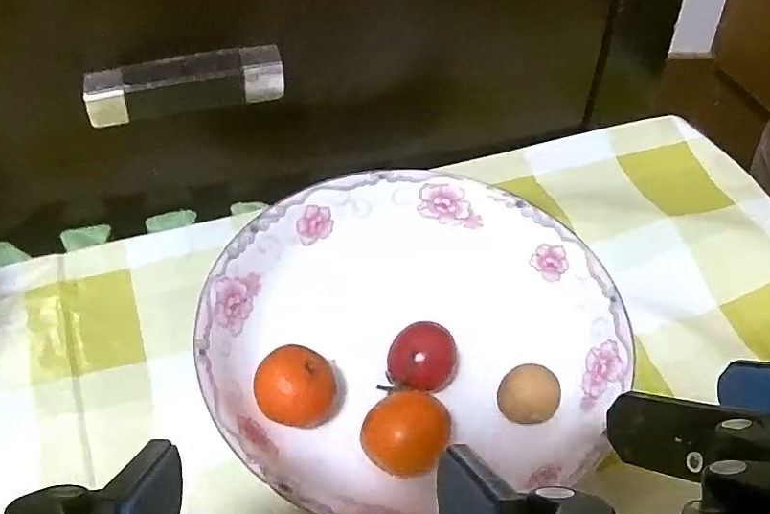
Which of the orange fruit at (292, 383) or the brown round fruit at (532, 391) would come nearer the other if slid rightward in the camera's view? the orange fruit
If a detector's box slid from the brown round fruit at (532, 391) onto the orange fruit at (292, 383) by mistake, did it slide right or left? left
